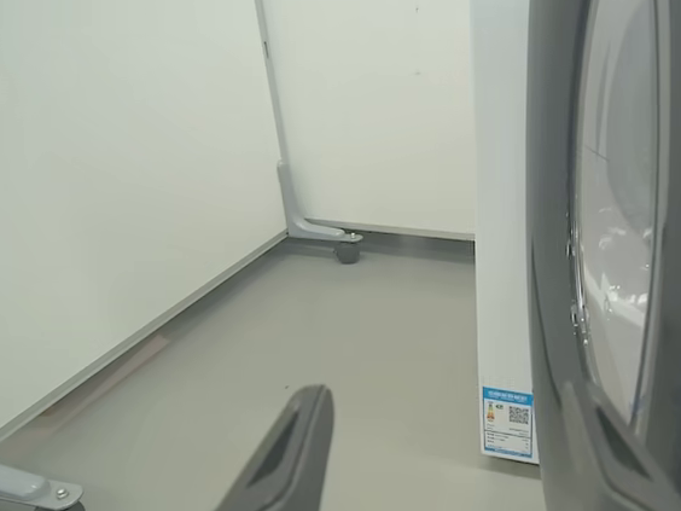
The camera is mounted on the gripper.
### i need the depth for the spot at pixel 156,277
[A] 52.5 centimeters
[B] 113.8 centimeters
[B] 113.8 centimeters

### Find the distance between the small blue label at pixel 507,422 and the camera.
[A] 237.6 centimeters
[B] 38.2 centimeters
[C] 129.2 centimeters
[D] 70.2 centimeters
[D] 70.2 centimeters

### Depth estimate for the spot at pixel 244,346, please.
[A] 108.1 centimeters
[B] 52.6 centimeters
[A] 108.1 centimeters

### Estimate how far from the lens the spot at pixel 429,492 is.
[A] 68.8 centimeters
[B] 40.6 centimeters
[A] 68.8 centimeters

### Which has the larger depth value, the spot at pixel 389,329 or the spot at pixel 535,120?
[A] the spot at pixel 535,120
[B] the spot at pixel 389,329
[B] the spot at pixel 389,329

